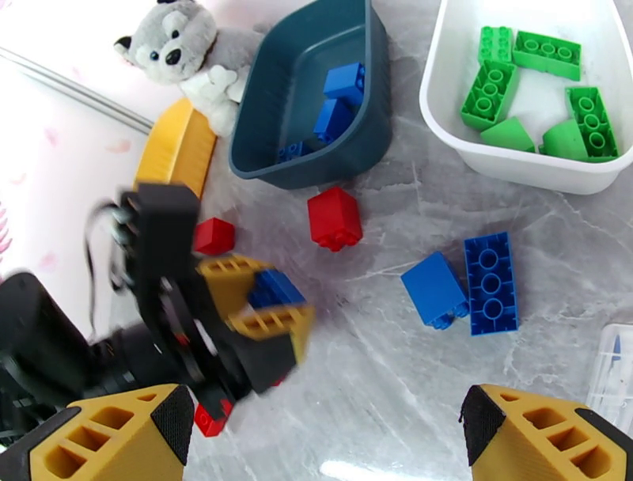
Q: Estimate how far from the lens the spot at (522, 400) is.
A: 7.3 centimetres
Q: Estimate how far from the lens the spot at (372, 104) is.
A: 23.9 centimetres
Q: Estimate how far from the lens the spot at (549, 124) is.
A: 20.2 centimetres
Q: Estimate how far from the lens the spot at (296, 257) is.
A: 32.0 centimetres
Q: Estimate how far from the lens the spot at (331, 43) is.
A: 37.7 centimetres
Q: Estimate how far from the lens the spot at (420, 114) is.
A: 27.9 centimetres
